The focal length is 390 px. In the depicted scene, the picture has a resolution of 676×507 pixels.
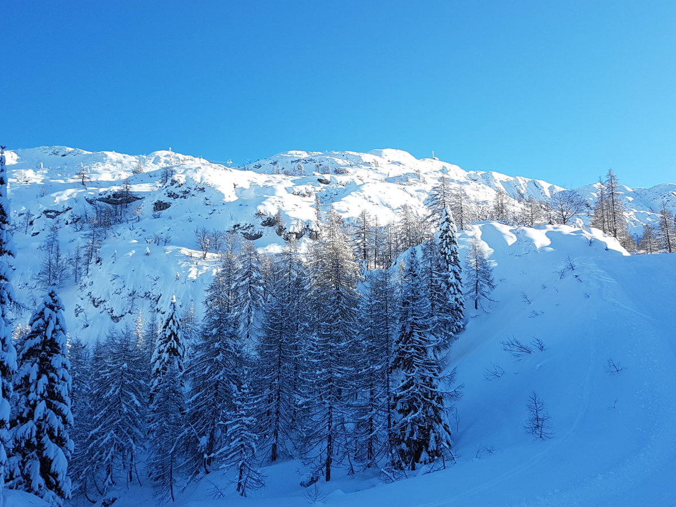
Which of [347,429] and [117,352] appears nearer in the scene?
[347,429]

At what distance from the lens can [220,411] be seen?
25678 mm

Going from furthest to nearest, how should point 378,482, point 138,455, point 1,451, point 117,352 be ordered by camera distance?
point 138,455 > point 117,352 > point 378,482 > point 1,451

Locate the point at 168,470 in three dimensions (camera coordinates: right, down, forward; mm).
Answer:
(-11907, 15301, 27137)

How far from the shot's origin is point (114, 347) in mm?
33021

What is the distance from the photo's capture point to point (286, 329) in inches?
1039

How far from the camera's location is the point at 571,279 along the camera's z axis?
28.7m

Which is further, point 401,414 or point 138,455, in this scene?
point 138,455

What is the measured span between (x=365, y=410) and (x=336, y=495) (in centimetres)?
783

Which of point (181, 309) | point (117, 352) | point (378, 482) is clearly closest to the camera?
point (378, 482)

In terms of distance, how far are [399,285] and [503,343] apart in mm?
8248

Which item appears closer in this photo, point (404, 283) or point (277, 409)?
point (404, 283)

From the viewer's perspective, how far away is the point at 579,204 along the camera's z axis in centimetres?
6915

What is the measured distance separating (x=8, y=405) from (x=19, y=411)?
582 centimetres

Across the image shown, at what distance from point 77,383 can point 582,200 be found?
274ft

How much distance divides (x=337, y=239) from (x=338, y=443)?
16054 mm

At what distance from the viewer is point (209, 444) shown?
26815mm

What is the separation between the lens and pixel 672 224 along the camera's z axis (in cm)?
6053

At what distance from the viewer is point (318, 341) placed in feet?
72.2

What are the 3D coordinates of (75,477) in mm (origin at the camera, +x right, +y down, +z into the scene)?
(-18633, 15938, 27342)

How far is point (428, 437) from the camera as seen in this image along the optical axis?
1752 cm

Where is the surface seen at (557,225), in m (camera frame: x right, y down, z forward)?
(28.81, -3.56, 51.47)

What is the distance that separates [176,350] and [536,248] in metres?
39.5
